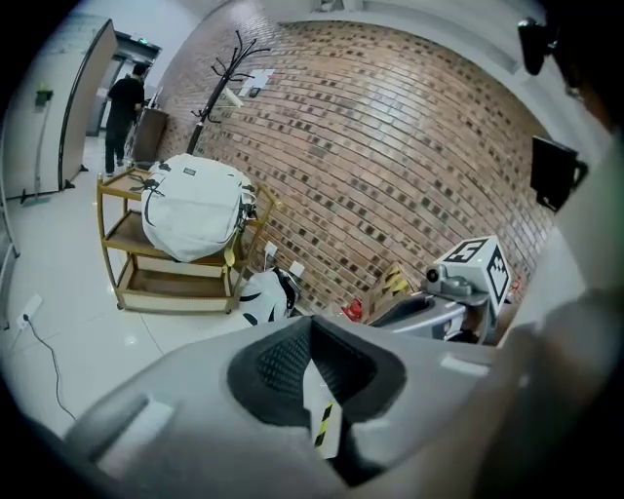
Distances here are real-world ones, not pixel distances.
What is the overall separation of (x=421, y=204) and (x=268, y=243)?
3.262ft

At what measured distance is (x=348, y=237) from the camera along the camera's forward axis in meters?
0.840

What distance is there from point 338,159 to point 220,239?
738 millimetres

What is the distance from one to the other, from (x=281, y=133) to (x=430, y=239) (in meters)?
1.141

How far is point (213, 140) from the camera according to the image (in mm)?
1083

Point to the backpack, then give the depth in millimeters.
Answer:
(194, 205), 378 millimeters

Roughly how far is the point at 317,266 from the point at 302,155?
2.348 ft

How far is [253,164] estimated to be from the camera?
3.182ft

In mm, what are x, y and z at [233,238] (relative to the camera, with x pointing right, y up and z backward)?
(-310, 32, -544)

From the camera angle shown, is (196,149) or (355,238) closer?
(355,238)

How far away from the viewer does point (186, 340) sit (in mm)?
551

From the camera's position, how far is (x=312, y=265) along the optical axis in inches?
37.63

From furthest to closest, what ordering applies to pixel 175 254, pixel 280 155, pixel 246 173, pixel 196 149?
pixel 196 149, pixel 246 173, pixel 280 155, pixel 175 254

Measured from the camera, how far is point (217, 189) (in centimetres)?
45.5

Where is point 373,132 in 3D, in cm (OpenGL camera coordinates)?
(34.7, 64.0, -66.3)

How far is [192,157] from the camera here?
1.559 feet

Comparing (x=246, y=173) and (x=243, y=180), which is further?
(x=246, y=173)

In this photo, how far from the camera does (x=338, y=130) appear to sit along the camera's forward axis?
2.386 ft

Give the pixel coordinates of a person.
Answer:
(126, 102)
